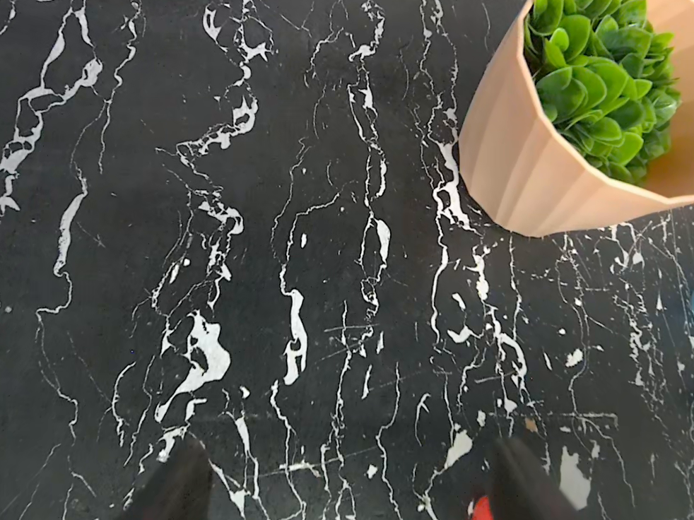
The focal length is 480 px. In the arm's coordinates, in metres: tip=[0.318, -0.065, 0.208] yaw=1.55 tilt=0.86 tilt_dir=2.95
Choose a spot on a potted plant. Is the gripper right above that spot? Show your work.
Potted plant: pixel (588, 176)
Going straight down, the gripper lands at: (288, 421)
Offset right in the image ≈ 0.124 m
Offset up in the image ≈ 0.101 m
Image right, in the arm's axes = (cos(yaw), sin(yaw)) = (cos(1.55), sin(1.55)) = (0.021, 1.000)
Image up, in the arm's axes = (-sin(yaw), cos(yaw)) = (-1.000, 0.021)
Move = offset right × image right + offset up × image up = 0.124 × (0.021, 1.000) + 0.101 × (-1.000, 0.021) = (-0.098, 0.126) m
New position = tip + move = (0.318, -0.065) + (-0.098, 0.126) = (0.220, 0.061) m
Distance to move = √((-0.098)² + 0.126²) = 0.160 m
Lined up (within 0.02 m)? 0.160 ≥ 0.02, so no
